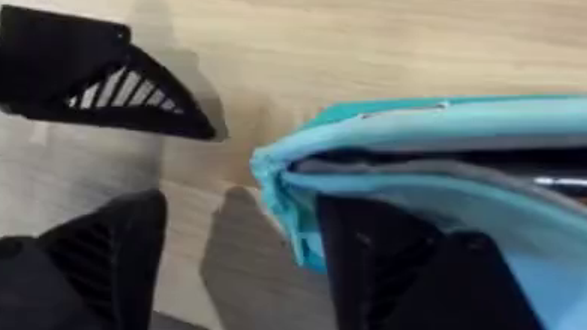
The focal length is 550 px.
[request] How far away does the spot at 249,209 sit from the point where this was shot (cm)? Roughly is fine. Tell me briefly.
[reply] Approximately 27 cm.
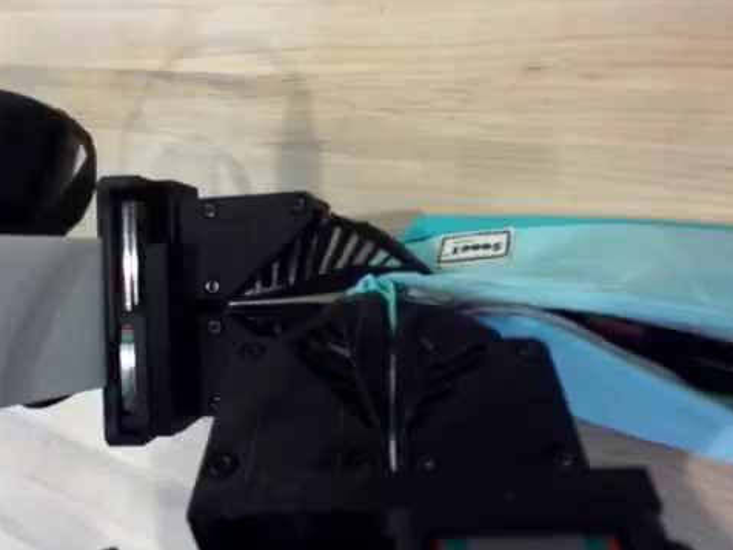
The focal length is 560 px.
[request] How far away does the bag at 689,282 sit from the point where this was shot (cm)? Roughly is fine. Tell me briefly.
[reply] Approximately 21 cm.
